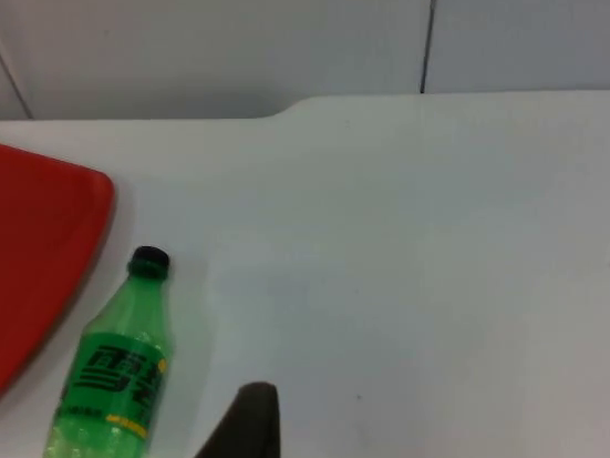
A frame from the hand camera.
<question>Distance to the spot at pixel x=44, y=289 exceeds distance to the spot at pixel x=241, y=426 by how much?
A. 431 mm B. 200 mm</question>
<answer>A</answer>
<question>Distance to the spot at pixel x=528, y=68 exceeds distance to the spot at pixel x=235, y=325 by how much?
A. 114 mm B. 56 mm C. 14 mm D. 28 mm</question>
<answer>A</answer>
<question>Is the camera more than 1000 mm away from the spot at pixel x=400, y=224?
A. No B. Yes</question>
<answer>A</answer>
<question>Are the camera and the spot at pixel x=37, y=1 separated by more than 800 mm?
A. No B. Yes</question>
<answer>A</answer>
